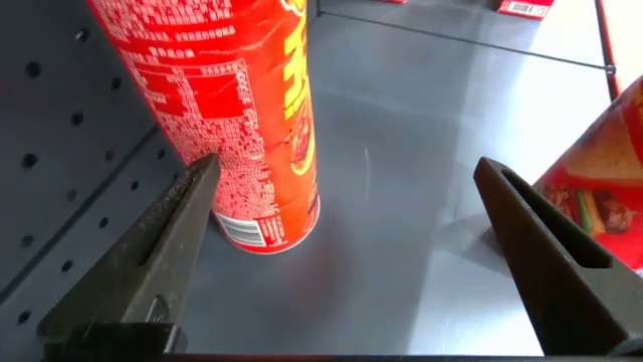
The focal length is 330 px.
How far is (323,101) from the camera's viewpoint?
10.47 inches

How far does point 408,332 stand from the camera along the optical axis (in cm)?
16.2

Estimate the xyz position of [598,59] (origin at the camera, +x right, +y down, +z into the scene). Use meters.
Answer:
(0.272, -0.123, 0.316)

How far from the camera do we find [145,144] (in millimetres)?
178

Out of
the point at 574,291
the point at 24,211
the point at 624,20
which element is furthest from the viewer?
the point at 624,20

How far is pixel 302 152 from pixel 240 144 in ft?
0.102

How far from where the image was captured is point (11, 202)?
124mm

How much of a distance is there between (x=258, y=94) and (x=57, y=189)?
0.106m

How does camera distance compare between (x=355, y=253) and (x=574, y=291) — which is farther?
(x=355, y=253)

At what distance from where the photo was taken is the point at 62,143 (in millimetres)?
136

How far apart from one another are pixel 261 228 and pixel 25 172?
9.6 cm

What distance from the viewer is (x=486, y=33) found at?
0.339m

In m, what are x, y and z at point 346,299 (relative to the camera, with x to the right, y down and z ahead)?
(0.013, 0.060, 0.171)

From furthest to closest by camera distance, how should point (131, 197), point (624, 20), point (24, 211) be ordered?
1. point (624, 20)
2. point (131, 197)
3. point (24, 211)

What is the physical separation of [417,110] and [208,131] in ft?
0.648

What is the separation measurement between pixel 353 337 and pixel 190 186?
4.35 inches

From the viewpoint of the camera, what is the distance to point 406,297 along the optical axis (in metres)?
0.173

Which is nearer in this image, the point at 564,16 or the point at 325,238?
the point at 325,238

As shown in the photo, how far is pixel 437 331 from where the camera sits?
16.3cm

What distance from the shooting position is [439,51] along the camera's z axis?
31.6 cm

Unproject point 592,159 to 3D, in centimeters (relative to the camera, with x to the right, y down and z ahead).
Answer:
(11.6, -1.1, 13.8)

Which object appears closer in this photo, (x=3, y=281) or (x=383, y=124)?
(x=3, y=281)

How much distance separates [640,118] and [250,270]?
181 mm
